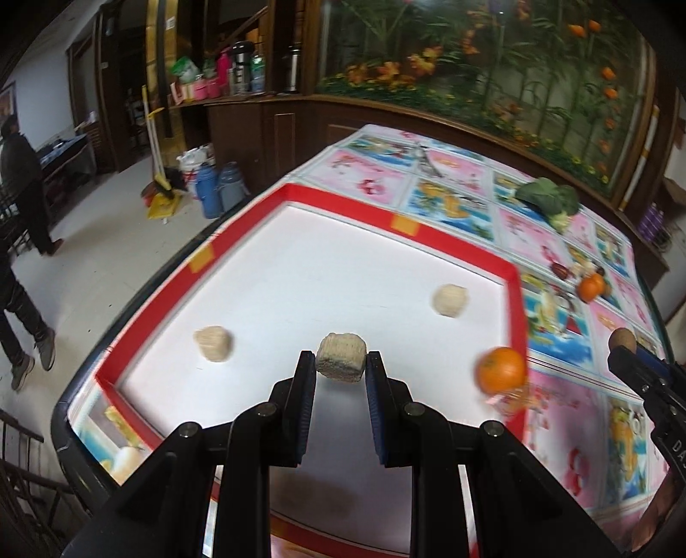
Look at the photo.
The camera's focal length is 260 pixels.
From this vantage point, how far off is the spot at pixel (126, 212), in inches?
It's about 59.5 inches away.

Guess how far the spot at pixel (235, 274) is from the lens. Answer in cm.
Somewhere near 19.9 centimeters.

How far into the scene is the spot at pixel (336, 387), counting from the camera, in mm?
Close to 149 millimeters.

